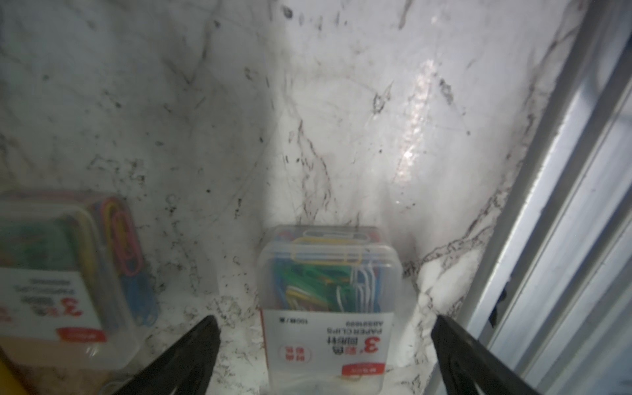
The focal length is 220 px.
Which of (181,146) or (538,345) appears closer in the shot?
(181,146)

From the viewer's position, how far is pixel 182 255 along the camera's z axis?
0.097 m

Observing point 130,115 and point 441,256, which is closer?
point 130,115

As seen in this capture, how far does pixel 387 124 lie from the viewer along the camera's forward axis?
0.079 metres

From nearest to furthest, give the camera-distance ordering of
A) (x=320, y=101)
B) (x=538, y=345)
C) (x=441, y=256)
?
(x=320, y=101)
(x=441, y=256)
(x=538, y=345)

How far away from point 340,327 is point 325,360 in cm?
1.6

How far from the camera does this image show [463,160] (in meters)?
0.084

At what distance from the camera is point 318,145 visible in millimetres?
81

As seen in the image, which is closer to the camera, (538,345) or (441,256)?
(441,256)

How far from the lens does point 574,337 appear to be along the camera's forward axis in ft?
0.384

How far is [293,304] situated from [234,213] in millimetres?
41

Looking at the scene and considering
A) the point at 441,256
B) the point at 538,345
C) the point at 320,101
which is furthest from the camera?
the point at 538,345

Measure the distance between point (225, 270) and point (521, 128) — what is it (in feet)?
0.425

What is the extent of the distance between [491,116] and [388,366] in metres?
0.128

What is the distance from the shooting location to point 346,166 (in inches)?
3.31

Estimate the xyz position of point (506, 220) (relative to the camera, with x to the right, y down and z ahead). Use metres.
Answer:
(0.077, 0.008, 0.093)

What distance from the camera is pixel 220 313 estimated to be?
0.110 metres

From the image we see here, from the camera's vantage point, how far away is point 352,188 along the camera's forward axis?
0.087m

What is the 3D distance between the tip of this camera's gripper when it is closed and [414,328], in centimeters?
5.3

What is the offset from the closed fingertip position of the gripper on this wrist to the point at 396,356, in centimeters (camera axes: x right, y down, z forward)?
(4.1, 3.1, 2.8)

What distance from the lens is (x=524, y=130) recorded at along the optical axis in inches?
3.15

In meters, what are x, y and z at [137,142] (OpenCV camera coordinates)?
(-0.067, -0.020, 0.080)

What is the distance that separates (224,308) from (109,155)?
0.254 ft

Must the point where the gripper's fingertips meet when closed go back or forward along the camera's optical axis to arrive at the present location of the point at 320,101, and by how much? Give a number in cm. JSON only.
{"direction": "back", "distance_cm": 1.9}

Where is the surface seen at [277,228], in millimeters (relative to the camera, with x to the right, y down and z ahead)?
(-19, 10, 90)

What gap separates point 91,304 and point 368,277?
0.100 m

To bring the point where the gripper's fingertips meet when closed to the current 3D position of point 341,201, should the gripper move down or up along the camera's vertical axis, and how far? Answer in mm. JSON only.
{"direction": "up", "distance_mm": 50}
